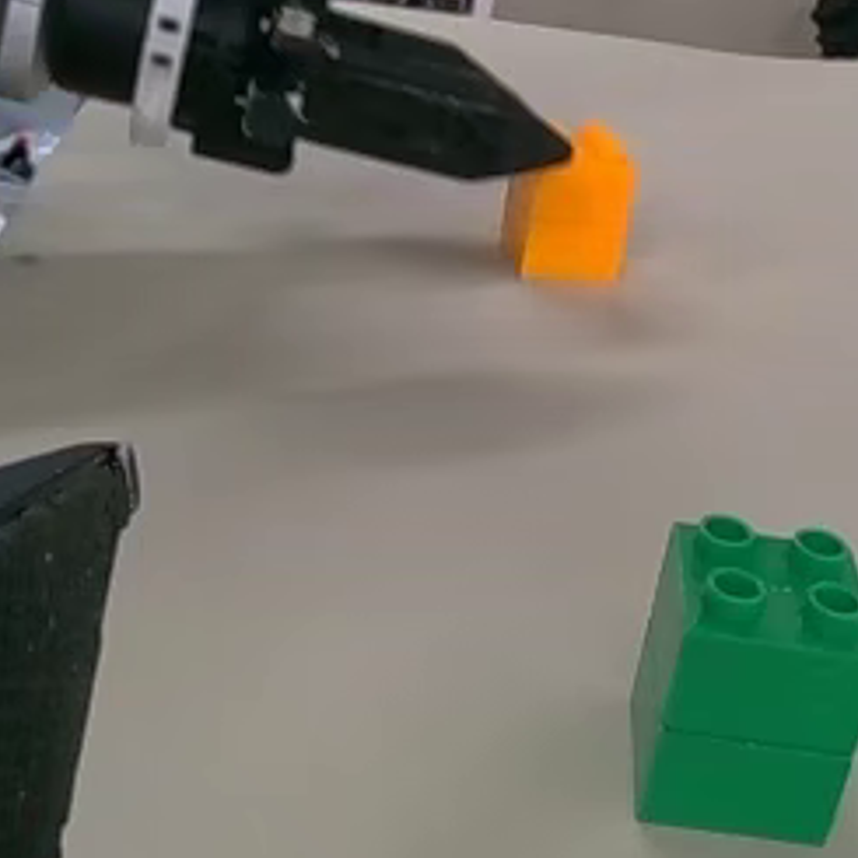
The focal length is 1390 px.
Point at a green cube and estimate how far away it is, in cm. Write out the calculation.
Location: (751, 684)
Edge pixels: (735, 833), (778, 539)
Size in the image = sqrt((778 - 735)^2 + (833 - 539)^2) = 297 px
Physical size ≈ 4.8 cm
Depth = focal length * physical size / size in the image = 1390 * 4.8 / 297 = 22.5 cm
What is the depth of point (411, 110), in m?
0.370
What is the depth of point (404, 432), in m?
0.321
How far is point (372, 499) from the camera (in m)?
0.293
